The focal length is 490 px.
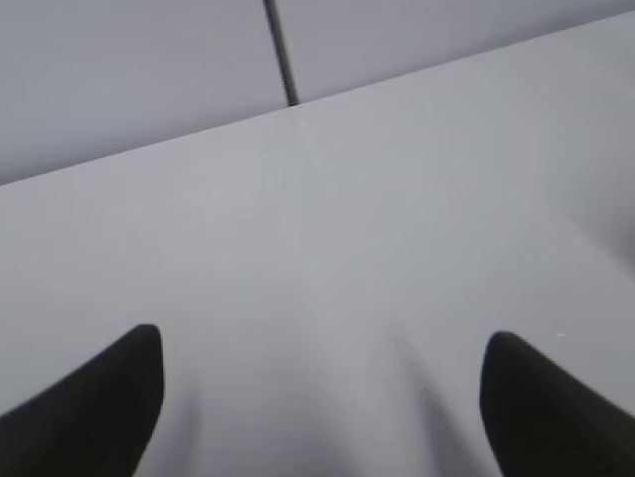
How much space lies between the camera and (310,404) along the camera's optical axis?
0.170 metres

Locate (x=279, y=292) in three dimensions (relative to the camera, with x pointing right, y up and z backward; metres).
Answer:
(-0.017, -0.024, -0.216)

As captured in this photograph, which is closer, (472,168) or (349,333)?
(349,333)

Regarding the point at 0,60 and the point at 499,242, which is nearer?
the point at 499,242

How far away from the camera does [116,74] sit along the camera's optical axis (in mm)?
337

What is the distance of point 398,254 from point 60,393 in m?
0.159

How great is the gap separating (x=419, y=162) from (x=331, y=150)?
5.9 cm

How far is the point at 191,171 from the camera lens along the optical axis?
0.318 m

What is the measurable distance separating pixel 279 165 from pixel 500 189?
131 millimetres

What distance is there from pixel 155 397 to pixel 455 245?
14.9cm

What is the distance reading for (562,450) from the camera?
0.285 feet

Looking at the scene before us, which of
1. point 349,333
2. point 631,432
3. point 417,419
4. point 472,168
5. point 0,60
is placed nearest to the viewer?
point 631,432

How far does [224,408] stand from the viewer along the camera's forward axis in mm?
175

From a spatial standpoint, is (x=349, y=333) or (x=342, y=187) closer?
(x=349, y=333)

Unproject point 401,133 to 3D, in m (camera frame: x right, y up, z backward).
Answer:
(0.054, 0.067, -0.312)

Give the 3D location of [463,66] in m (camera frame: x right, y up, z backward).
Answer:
(0.114, 0.134, -0.379)

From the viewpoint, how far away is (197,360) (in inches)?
7.61

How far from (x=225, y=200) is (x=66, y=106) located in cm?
15.3

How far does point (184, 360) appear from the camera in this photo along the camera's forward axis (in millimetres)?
194

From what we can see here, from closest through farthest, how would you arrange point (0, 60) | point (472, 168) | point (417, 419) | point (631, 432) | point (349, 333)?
1. point (631, 432)
2. point (417, 419)
3. point (349, 333)
4. point (472, 168)
5. point (0, 60)

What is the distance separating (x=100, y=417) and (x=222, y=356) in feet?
0.340

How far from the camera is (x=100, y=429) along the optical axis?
9.1 centimetres

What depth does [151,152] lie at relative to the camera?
0.350 meters
